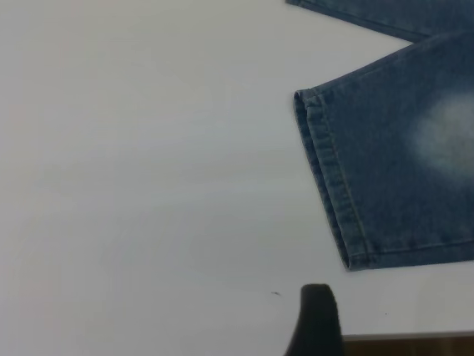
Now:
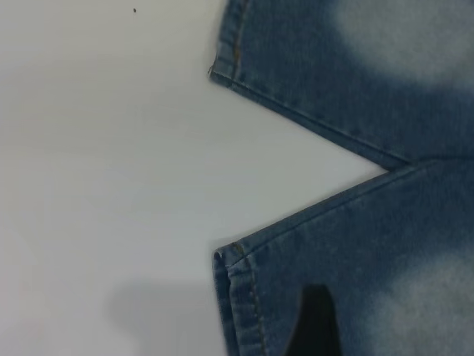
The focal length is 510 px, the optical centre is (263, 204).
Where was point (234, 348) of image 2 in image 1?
[313, 151]
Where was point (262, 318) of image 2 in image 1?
[331, 134]
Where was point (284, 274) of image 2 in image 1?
[343, 107]
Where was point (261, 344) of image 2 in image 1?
[332, 149]
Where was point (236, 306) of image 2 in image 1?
[312, 126]
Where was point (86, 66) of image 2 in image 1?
[209, 8]
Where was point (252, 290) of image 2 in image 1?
[323, 117]
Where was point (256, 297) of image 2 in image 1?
[326, 122]
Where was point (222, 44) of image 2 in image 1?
out of view
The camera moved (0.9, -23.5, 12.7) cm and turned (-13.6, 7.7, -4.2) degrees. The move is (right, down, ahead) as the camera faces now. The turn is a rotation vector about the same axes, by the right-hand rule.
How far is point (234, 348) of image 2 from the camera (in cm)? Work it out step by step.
Same point in image 1: (313, 151)
Lens distortion: small
Without the rotation = (313, 151) rotated by (13.6, -7.7, 4.2) degrees = (253, 25)
Parallax in y = 25 − 348 = -323 px
Pixels from centre = 25 − 204 = -179 px
Depth = (focal length × move down − pixels from centre × move ahead) / parallax = (510 × (-23.5) − (-179) × 12.7) / (-323) = (-11985 − (-2273.3)) / (-323) = -9711.7 / (-323) = 30.1 cm
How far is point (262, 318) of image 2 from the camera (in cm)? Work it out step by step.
Same point in image 1: (331, 134)
Lens distortion: small
Without the rotation = (331, 134) rotated by (13.6, -7.7, 4.2) degrees = (274, 8)
Parallax in y = 8 − 318 = -310 px
Pixels from centre = 8 − 204 = -196 px
Depth = (focal length × move down − pixels from centre × move ahead) / parallax = (510 × (-23.5) − (-196) × 12.7) / (-310) = (-11985 − (-2489.2)) / (-310) = -9495.8 / (-310) = 30.6 cm
